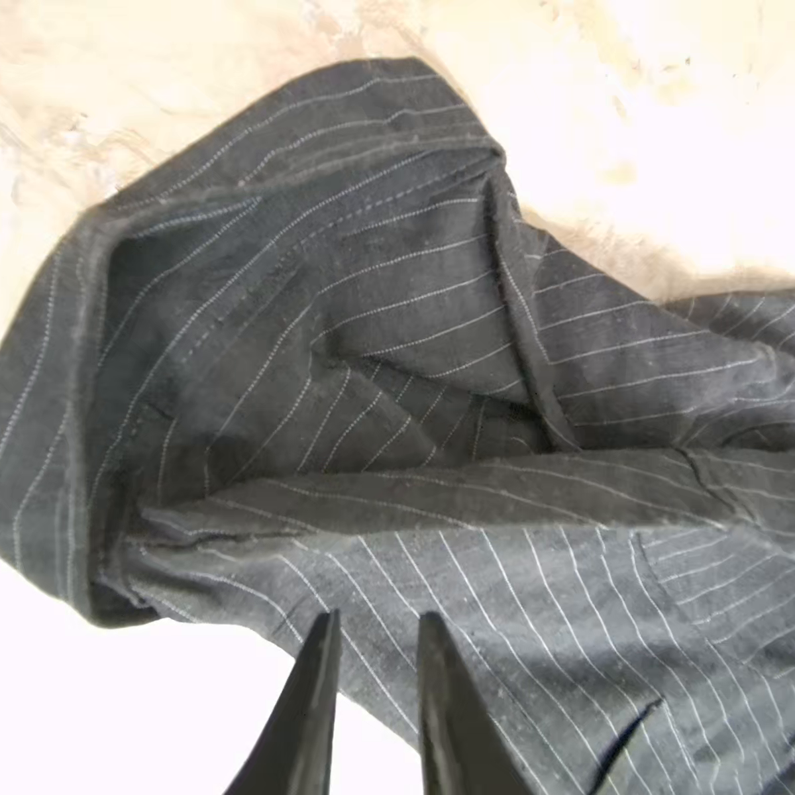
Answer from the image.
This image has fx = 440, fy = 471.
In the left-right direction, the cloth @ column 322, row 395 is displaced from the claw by 0.7 inches left.
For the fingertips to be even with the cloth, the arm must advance 2.8 inches.
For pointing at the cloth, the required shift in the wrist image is up.
